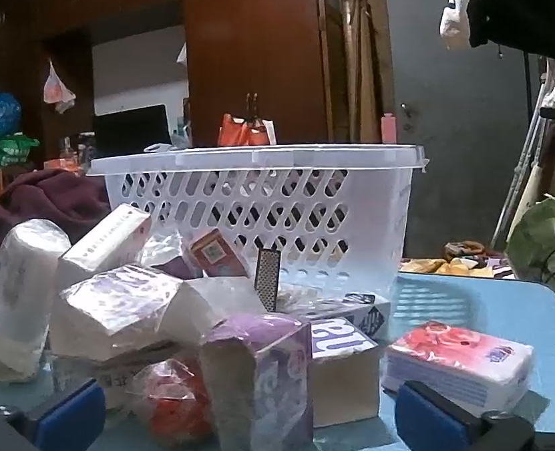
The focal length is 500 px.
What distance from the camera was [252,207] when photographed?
1.238 ft

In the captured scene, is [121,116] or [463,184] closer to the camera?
[463,184]

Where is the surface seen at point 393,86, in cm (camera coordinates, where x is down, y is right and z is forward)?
(-78.1, 64.9, 266.0)

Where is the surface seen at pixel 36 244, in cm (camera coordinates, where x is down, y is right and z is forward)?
(0.9, -13.8, 26.3)

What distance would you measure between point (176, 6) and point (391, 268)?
2.794 m

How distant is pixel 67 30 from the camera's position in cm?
292.7

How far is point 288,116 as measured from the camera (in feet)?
8.399

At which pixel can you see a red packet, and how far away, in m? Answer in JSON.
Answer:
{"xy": [170, 401], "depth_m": 0.205}

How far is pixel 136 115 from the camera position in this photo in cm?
317.6

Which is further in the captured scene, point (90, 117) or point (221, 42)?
point (90, 117)

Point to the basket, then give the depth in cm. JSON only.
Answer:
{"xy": [258, 208], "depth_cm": 37.6}

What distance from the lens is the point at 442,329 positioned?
0.274 meters

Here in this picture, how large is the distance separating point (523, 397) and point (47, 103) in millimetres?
3481

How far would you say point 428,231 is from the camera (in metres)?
2.712

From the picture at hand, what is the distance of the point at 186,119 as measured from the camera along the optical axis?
3053mm

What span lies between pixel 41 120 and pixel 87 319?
3372 millimetres

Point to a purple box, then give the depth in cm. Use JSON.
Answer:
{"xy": [264, 395], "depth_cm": 18.3}

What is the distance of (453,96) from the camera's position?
2.559m

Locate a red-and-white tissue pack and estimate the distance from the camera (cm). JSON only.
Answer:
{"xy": [459, 361], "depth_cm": 23.5}

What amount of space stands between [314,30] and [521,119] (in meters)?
1.214

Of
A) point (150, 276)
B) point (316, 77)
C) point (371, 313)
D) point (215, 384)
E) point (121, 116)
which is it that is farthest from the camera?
point (121, 116)
